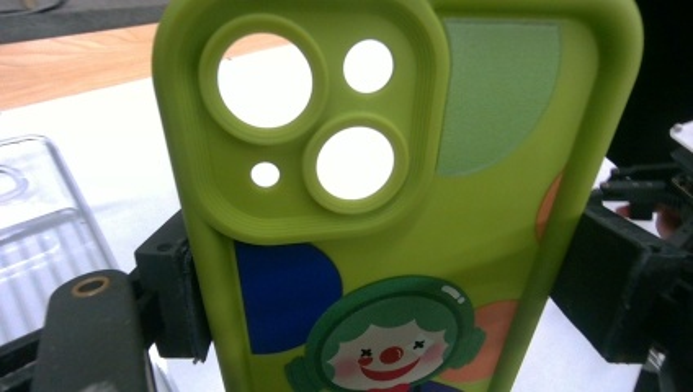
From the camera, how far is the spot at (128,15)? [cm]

I'd estimate 136.8 centimeters.

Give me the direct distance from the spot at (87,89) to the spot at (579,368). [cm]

Roughly 52.2 centimeters.

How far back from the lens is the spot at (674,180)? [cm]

Roughly 31.9 centimeters.

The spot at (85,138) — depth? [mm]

About 288 millimeters.

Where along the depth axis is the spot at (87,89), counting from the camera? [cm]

33.2 centimeters.

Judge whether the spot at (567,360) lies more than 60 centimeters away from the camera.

No

